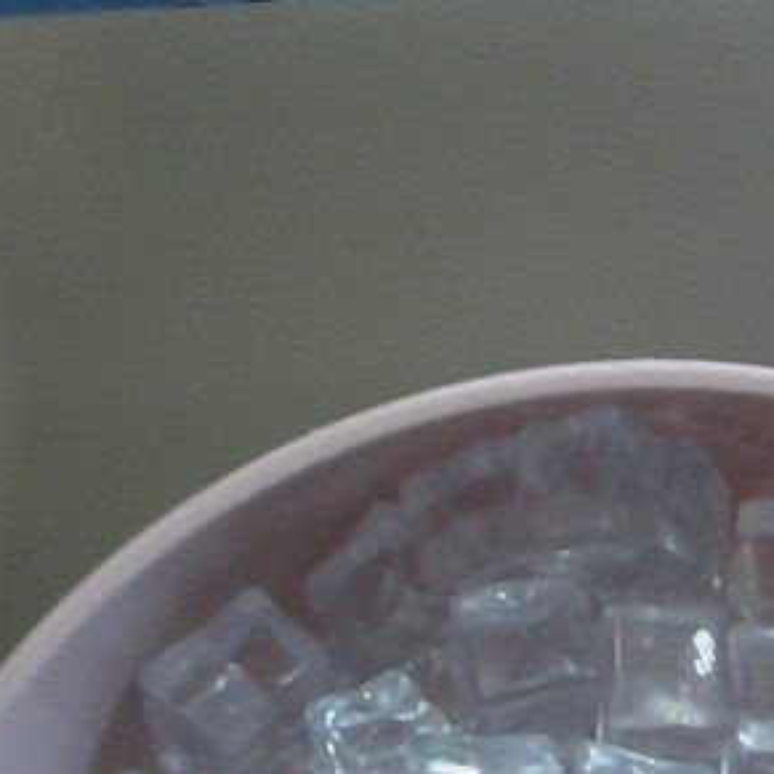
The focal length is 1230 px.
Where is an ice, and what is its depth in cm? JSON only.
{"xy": [666, 703], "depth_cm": 19.6}
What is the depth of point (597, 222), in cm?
24.7
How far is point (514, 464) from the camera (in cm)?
18.4
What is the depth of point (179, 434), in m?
0.24
